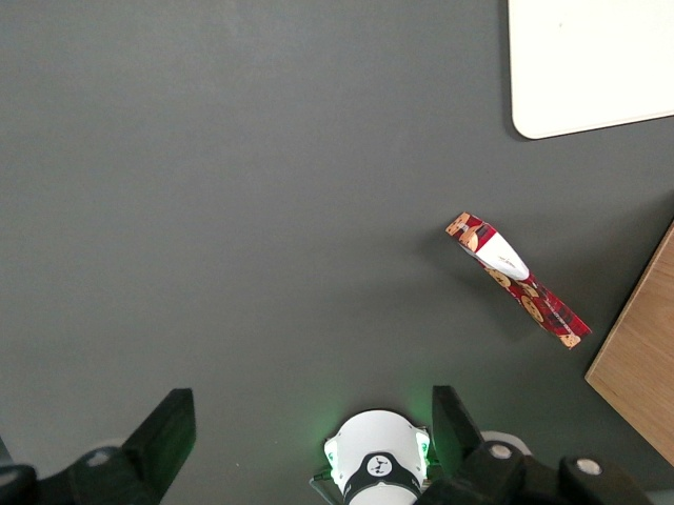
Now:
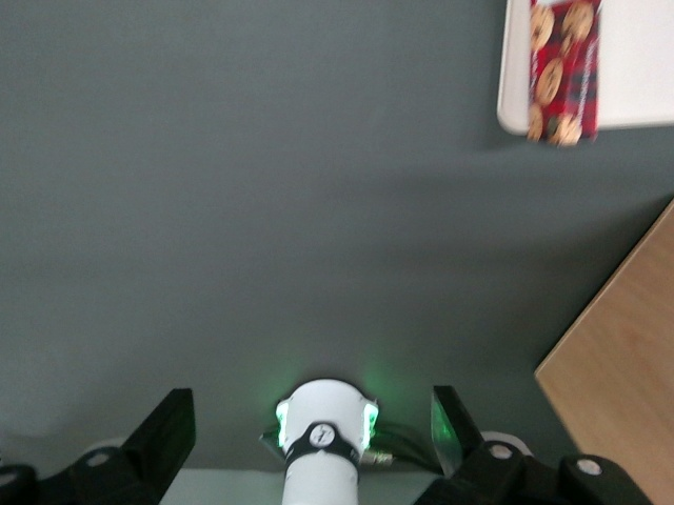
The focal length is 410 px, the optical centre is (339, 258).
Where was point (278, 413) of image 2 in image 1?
[327, 452]
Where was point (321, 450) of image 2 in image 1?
[381, 482]
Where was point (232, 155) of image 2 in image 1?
[266, 191]
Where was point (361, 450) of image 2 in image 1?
[420, 480]
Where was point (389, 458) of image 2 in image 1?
hidden
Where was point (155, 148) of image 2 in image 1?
[193, 193]
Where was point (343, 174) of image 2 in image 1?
[373, 197]
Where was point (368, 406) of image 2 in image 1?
[418, 434]
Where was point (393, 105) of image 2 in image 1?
[414, 128]
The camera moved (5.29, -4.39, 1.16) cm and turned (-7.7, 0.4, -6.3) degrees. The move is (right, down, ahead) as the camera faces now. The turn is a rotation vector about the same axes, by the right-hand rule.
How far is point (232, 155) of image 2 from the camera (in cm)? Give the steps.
Same point in image 1: (266, 191)
Lens distortion: small
Without the rotation = (266, 191) rotated by (7.7, -0.4, 6.3) degrees = (272, 125)
Disparity in x = 272 - 232 = 40 px
Pixels from centre = 272 - 339 = -67 px
Depth = (focal length * move right - pixels from centre * move ahead) / disparity = (410 * 5.29 - (-67) * 1.16) / 40 = (2168.9 - (-77.72)) / 40 = 2246.62 / 40 = 56.2 cm
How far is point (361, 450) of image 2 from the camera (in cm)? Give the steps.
Same point in image 1: (420, 480)
Lens distortion: small
Without the rotation = (420, 480) rotated by (7.7, -0.4, 6.3) degrees = (392, 420)
Disparity in x = 392 - 361 = 31 px
Pixels from centre = 392 - 339 = 53 px
Depth = (focal length * move right - pixels from centre * move ahead) / disparity = (410 * 5.29 - 53 * 1.16) / 31 = (2168.9 - 61.48) / 31 = 2107.42 / 31 = 68.0 cm
